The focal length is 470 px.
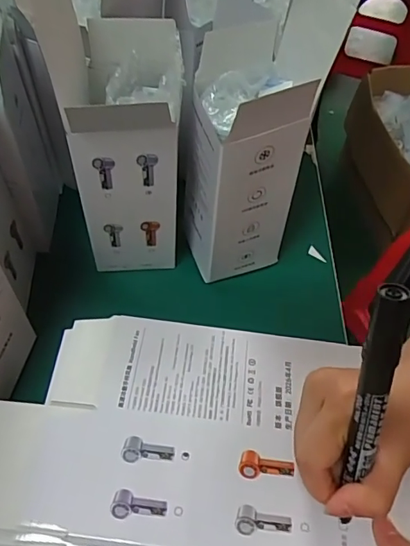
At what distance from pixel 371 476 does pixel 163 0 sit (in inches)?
13.85

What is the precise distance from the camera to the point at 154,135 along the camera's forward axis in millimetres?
304

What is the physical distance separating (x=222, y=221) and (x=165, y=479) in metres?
0.184

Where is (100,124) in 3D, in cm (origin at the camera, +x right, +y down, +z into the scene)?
(-6.4, -9.0, 28.7)

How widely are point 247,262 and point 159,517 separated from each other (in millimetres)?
224

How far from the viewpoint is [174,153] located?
325mm

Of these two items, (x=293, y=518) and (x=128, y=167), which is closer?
(x=293, y=518)

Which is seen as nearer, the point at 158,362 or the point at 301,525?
the point at 301,525

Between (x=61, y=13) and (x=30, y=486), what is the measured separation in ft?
0.909

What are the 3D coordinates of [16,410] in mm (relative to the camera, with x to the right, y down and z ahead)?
(-120, 88, 304)

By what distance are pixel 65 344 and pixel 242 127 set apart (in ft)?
0.618

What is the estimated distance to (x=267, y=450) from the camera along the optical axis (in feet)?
0.961

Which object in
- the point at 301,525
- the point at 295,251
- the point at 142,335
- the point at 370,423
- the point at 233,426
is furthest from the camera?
the point at 295,251

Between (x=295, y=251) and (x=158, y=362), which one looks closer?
(x=158, y=362)

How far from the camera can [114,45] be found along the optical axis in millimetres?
325

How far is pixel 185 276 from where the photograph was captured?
438 millimetres

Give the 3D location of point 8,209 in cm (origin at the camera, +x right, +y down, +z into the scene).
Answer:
(-15.3, -5.0, 36.9)

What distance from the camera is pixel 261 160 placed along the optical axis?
325 mm

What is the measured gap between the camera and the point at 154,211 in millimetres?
370

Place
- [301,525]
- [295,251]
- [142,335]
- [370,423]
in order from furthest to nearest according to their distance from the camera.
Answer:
1. [295,251]
2. [142,335]
3. [301,525]
4. [370,423]

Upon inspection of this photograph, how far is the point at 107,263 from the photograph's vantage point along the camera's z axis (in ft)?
1.385

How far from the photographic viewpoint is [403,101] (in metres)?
1.381

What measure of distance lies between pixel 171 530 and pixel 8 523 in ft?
0.301
